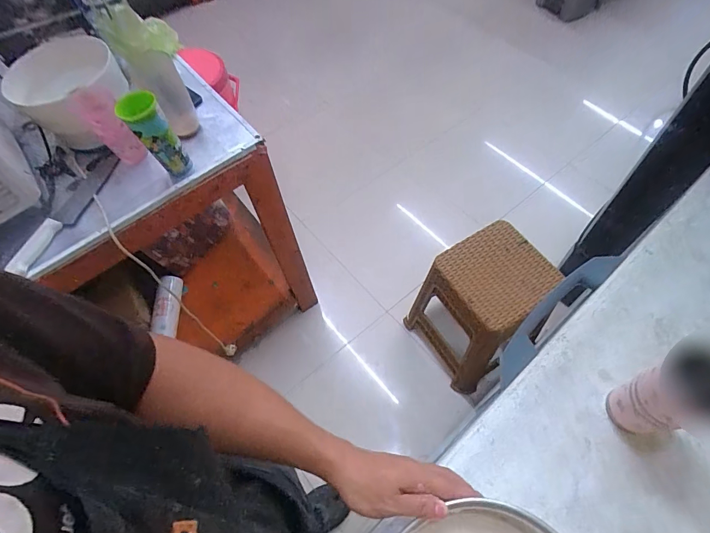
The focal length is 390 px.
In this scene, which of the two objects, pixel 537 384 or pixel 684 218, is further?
pixel 684 218

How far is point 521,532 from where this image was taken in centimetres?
44.3

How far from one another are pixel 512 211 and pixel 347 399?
3.699 ft

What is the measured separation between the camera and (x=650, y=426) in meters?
0.434

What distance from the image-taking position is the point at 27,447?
0.191m

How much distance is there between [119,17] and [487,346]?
1.395m

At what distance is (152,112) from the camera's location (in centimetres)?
76.9

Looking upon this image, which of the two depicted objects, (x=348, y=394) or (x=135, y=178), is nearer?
(x=135, y=178)

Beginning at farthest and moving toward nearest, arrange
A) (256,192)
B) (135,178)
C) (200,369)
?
(256,192)
(135,178)
(200,369)

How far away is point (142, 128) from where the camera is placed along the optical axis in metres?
0.766

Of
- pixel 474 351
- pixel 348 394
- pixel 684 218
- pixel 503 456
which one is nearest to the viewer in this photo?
pixel 503 456

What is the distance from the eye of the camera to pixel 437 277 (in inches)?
43.89

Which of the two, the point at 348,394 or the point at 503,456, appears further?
the point at 348,394

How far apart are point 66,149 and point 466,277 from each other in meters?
1.060

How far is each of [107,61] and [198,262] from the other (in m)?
0.824

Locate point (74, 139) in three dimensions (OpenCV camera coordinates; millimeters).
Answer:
(-619, -280, 890)

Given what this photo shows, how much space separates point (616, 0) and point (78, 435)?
7.854ft

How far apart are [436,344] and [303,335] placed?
23.56 inches

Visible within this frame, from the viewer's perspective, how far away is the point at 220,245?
1627 mm

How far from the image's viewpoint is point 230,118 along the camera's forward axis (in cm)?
98.8

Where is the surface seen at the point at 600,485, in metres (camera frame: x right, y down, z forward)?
(0.327, 0.292, 0.507)

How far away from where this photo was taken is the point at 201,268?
65.03 inches

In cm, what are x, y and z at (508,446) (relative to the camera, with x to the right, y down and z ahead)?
(21.7, 25.3, 54.0)
